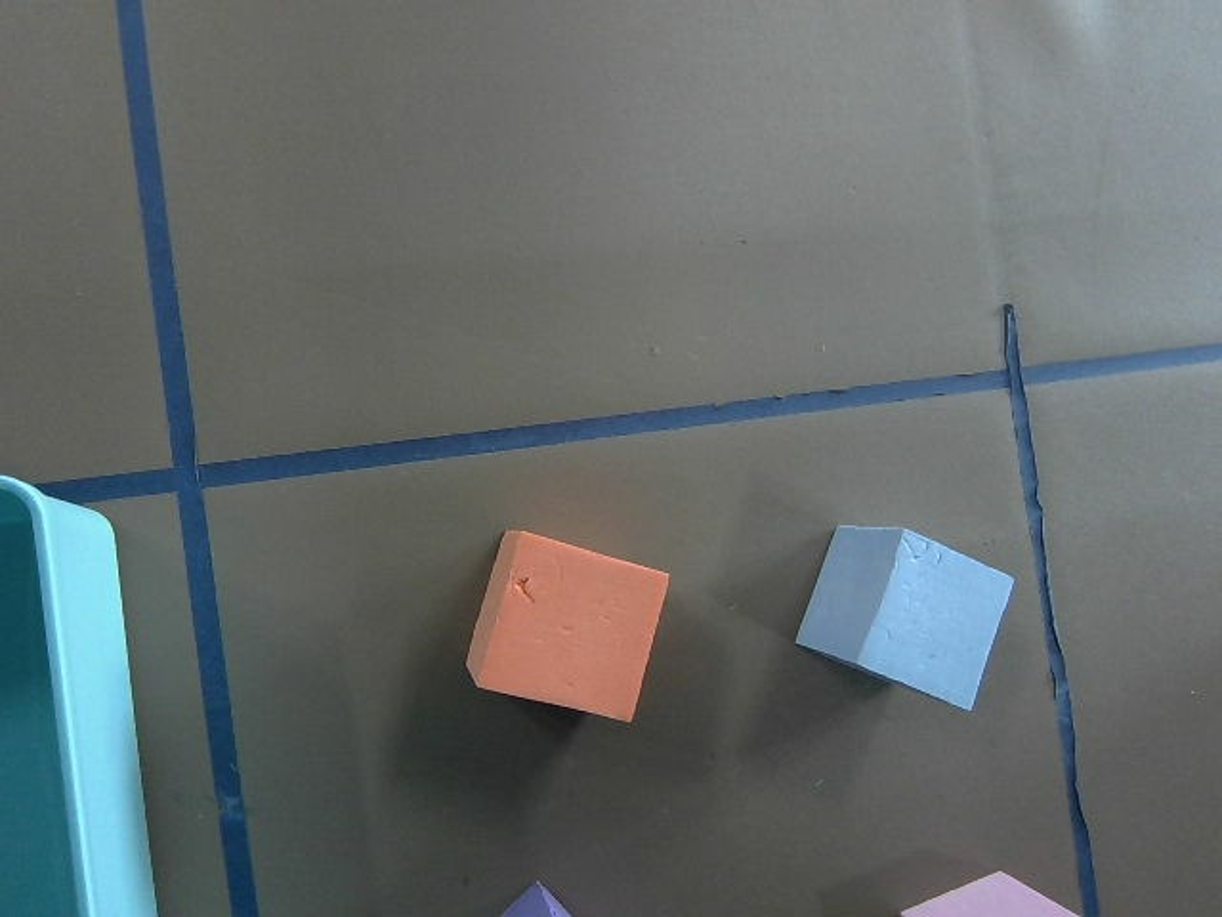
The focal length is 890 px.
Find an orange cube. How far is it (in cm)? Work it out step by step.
Location: (566, 625)
Opposite edges: (546, 702), (586, 551)
Span in pixels = √((586 - 546)² + (702 - 551)²) = 156 px
Real span ≈ 5.9 cm
Distance from the camera = focal length · real span / span in pixels = 890 · 5.9 / 156 = 33.7 cm
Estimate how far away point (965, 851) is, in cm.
44.3
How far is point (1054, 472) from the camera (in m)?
0.468
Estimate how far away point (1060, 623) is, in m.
0.463
